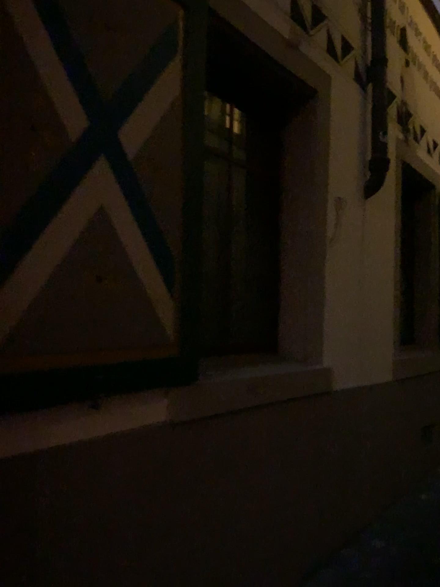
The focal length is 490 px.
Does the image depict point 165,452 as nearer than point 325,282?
Yes

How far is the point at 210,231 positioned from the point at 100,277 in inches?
37.2

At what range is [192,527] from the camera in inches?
72.0

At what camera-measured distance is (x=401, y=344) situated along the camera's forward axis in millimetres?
4414

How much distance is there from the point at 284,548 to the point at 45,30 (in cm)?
234

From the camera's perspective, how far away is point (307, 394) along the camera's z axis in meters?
2.56

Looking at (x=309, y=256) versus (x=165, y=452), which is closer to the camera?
(x=165, y=452)

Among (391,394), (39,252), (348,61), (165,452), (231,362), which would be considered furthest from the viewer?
(391,394)

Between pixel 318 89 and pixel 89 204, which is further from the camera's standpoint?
pixel 318 89

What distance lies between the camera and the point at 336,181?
295cm

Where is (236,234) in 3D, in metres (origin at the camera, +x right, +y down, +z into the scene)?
(0.09, -0.28, 2.56)

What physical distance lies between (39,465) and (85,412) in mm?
196

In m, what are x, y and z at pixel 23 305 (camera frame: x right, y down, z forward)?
(-0.52, 0.05, 1.29)

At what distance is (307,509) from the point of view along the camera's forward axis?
253 centimetres

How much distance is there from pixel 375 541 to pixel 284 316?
1.42 metres

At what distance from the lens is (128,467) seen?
5.23ft

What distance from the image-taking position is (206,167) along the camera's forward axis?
234 cm

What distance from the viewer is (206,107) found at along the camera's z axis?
2.69 m

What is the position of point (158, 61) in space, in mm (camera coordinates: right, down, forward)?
(-212, -785, 1704)

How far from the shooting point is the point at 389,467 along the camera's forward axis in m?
3.50

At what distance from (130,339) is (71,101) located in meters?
0.75

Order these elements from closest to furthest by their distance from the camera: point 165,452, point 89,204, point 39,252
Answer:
point 39,252 → point 89,204 → point 165,452

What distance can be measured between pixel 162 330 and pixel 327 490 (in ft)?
5.29
